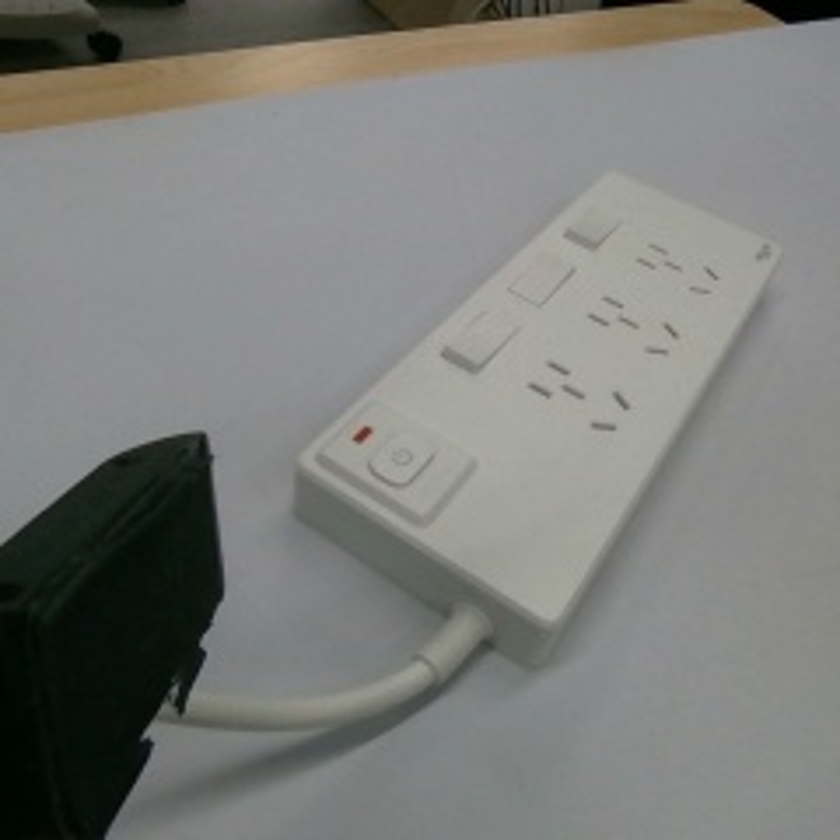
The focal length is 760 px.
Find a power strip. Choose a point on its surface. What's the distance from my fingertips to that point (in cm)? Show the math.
Where the fingertips would meet: pixel (527, 470), depth ≈ 11.4 cm
Power strip: pixel (474, 477), depth ≈ 21.6 cm
Ahead = object depth − fingertip depth = 21.6 − 11.4 = 10.2 cm
Right of the fingertips ≈ -0.6 cm
Down from the fingertips ≈ 0.9 cm
Total distance = √(ahead² + right² + down²) = √(10.2² + (-0.6)² + 0.9²) = 10.3 cm
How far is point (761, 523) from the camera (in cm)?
25.2
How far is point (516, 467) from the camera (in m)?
0.221
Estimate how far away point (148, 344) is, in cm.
26.5
